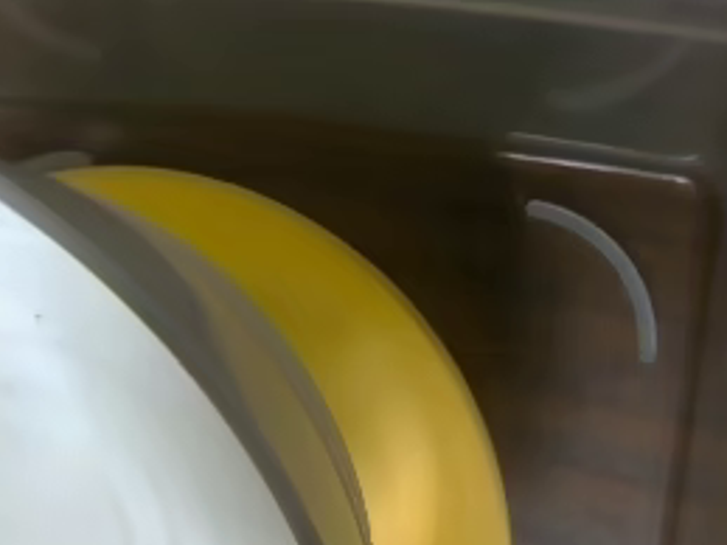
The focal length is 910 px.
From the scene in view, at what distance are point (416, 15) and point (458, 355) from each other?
0.220 ft

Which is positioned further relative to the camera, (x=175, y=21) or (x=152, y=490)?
(x=175, y=21)

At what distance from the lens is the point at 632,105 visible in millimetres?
176

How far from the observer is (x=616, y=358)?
17.8 centimetres

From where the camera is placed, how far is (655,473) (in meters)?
0.178

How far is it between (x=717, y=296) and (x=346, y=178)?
0.076 m

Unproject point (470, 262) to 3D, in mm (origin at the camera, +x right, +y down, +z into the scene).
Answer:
(21, -2, 181)

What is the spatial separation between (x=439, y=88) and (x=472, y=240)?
0.099 feet

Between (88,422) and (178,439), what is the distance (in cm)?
1.2

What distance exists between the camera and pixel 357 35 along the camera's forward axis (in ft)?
0.598

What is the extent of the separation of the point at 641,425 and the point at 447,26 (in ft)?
0.285

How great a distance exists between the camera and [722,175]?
17.5cm

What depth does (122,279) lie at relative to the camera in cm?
10.9

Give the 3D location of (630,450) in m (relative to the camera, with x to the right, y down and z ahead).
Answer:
(0.053, 0.035, 0.178)

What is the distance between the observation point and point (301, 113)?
184 millimetres

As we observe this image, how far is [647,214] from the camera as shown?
6.94 inches

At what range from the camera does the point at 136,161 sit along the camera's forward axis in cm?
18.9

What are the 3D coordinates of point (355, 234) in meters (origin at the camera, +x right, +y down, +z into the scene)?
(-0.002, -0.007, 0.184)

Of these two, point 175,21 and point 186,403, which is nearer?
point 186,403
